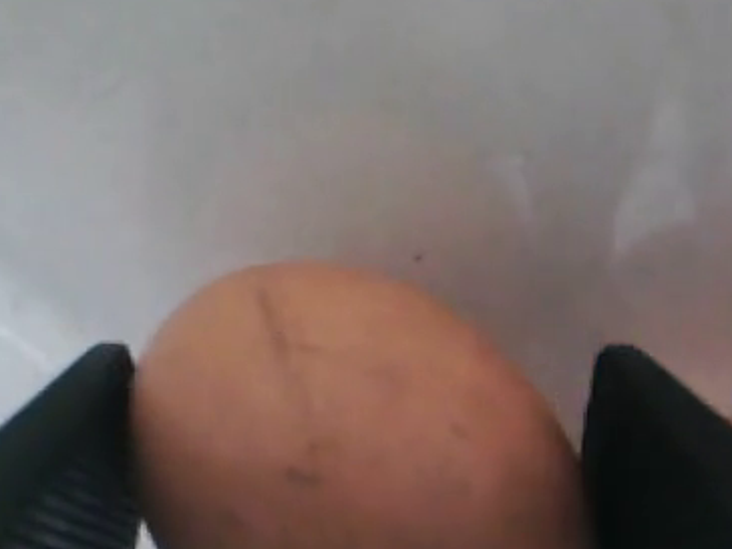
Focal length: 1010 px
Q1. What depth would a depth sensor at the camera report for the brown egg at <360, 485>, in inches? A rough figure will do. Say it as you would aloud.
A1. Four inches

